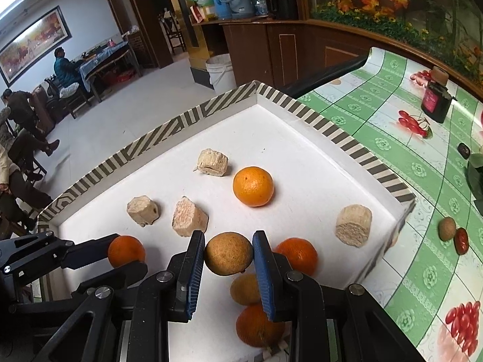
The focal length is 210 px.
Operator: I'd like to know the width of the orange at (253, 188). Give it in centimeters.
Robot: It's about 3.3 centimeters across.
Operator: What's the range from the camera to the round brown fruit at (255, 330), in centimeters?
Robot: I'd say 9.9 centimeters.
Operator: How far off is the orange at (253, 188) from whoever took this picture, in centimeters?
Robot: Roughly 15.9 centimeters from the viewpoint.
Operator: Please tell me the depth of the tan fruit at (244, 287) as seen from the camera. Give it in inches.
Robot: 4.9 inches or so.
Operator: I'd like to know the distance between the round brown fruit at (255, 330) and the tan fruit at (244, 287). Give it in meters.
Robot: 0.031 meters or so.
